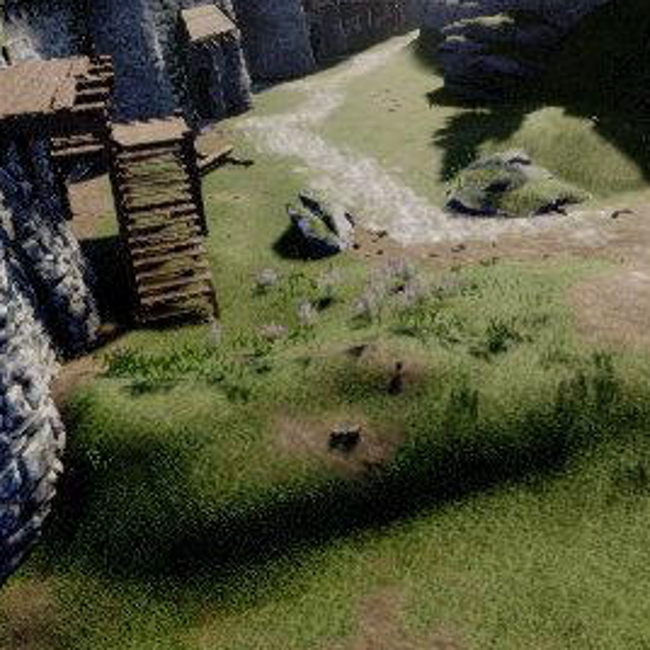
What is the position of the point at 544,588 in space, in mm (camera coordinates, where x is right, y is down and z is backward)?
(2949, 3378, -10791)

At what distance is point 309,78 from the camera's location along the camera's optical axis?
4885 cm

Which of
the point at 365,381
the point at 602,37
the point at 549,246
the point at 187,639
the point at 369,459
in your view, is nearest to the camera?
the point at 187,639

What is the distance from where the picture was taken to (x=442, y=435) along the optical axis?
1263cm

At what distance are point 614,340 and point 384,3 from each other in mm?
51915

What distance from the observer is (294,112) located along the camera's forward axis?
130 feet

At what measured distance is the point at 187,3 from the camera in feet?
116

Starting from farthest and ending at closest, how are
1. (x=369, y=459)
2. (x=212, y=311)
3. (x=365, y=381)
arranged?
(x=212, y=311), (x=365, y=381), (x=369, y=459)

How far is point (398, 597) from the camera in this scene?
35.9 feet

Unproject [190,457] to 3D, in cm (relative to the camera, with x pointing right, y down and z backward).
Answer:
(-196, 185, -1215)

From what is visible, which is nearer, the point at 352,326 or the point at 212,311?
the point at 352,326

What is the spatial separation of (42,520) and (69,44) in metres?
23.6

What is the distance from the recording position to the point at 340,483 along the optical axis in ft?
39.6

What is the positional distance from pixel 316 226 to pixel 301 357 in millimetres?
8457

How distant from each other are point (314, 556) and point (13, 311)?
17.5 ft

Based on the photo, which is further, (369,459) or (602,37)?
(602,37)

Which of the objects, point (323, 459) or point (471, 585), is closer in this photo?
point (471, 585)

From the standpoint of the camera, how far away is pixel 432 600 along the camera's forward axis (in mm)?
10849

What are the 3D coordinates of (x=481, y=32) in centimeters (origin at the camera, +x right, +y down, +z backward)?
(844, -1578, -3927)

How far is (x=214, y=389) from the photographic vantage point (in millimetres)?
13312

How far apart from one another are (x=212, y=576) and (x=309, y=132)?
27.2m

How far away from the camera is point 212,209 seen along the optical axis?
25733 millimetres

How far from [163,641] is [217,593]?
2.82 feet
